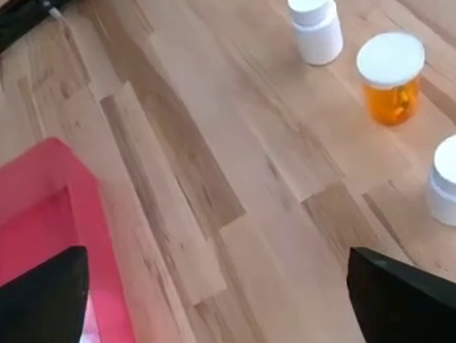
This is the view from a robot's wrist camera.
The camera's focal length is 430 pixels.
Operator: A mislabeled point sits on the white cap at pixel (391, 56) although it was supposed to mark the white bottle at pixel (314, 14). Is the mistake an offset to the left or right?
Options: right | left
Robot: right
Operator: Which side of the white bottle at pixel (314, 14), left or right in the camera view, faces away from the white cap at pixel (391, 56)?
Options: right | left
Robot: left
